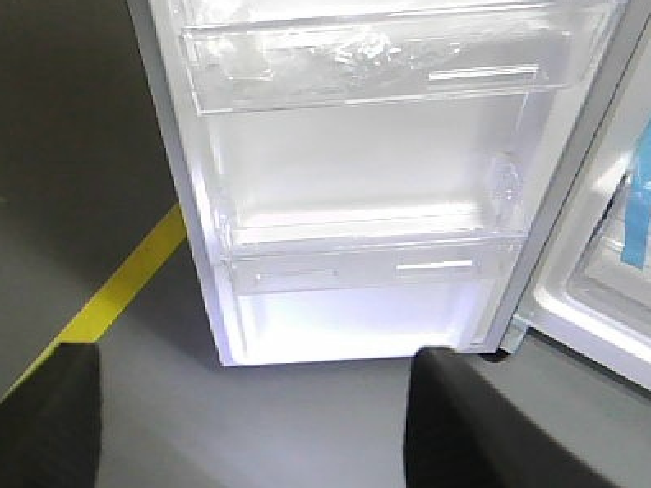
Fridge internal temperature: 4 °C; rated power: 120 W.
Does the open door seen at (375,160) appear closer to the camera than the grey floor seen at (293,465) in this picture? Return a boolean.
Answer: true
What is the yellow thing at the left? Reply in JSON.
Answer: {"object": "yellow line on the floor"}
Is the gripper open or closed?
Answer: The gripper is open, with a wide gap between its two dark fingers.
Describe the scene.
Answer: A brightly lit white fridge stands open on a grey floor, with clear plastic drawers and shelves inside. Its door is swung out to the right, with a piece of blue tape or film on it. Two dark gripper fingers show at the bottom, and a yellow line runs along the floor at the left.
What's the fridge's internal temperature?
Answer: 4 °C
